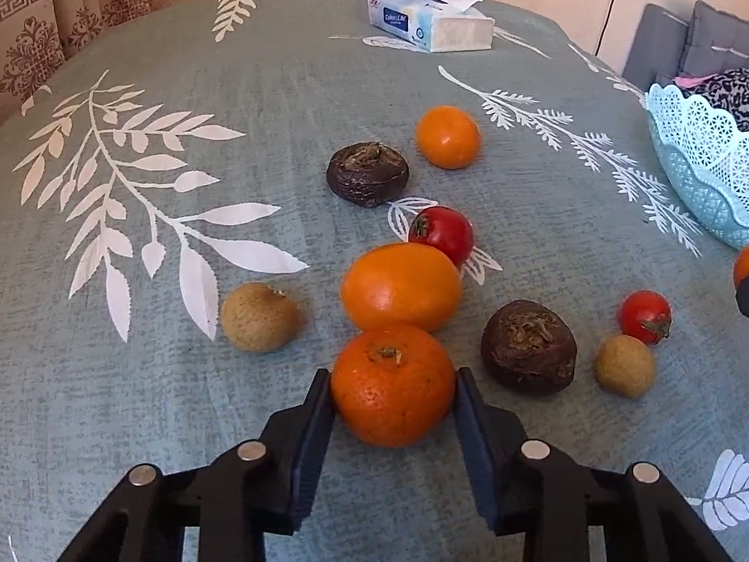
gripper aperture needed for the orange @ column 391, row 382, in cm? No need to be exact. I'd estimate 4 centimeters.
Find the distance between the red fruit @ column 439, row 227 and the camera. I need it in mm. Depth: 158 millimeters.
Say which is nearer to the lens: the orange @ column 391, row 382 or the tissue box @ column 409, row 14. Pretty sure it's the orange.
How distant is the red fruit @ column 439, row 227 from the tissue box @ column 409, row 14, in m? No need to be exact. I get 0.30 meters.
